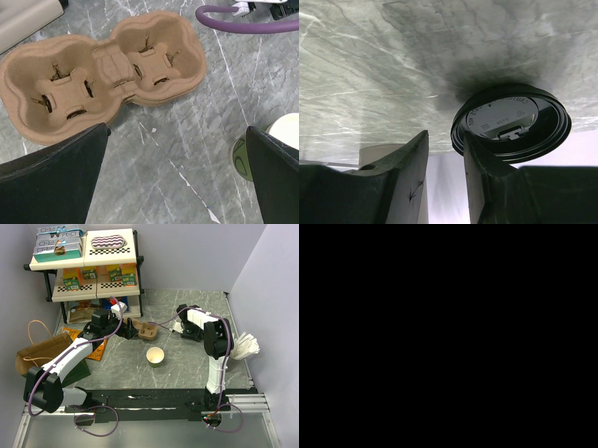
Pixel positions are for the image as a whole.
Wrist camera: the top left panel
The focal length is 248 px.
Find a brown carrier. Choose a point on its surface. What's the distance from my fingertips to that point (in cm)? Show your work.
Where the fingertips would meet: pixel (175, 130), depth ≈ 14.9 cm
Brown carrier: pixel (104, 77), depth ≈ 26.0 cm
Ahead = object depth − fingertip depth = 26.0 − 14.9 = 11.1 cm
Right of the fingertips ≈ -7.9 cm
Down from the fingertips ≈ -4.2 cm
Total distance = √(ahead² + right² + down²) = √(11.1² + (-7.9)² + (-4.2)²) = 14.3 cm
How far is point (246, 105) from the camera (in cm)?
38.3
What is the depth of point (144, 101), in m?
0.276
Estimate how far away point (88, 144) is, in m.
0.122
